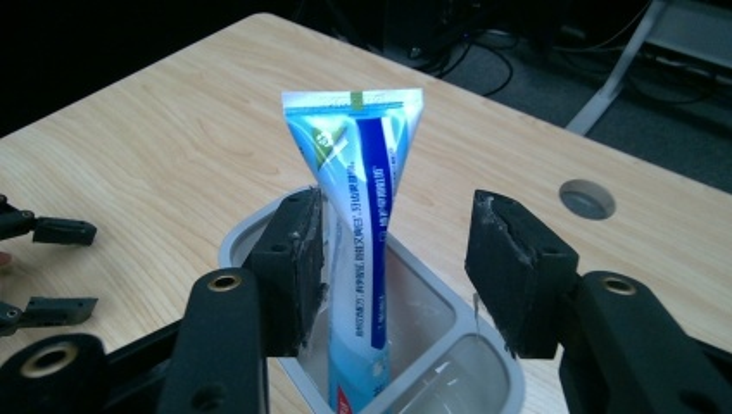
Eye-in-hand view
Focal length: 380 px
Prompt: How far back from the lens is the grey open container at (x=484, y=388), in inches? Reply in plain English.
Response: Measured from the camera, the grey open container at (x=484, y=388) is 6.2 in away.

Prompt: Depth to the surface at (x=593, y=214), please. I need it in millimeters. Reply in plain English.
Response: Relative to the camera, the surface at (x=593, y=214) sits at a depth of 338 mm.

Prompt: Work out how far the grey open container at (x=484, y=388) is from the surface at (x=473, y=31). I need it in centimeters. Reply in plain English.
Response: Between the grey open container at (x=484, y=388) and the surface at (x=473, y=31), the distance is 184.2 cm.

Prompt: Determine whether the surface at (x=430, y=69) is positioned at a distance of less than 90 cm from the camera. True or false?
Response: False.

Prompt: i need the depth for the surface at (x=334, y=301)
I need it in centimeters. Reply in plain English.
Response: In this image, the depth of the surface at (x=334, y=301) is roughly 17.3 cm.

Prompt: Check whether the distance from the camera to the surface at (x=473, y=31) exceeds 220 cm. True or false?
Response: False.

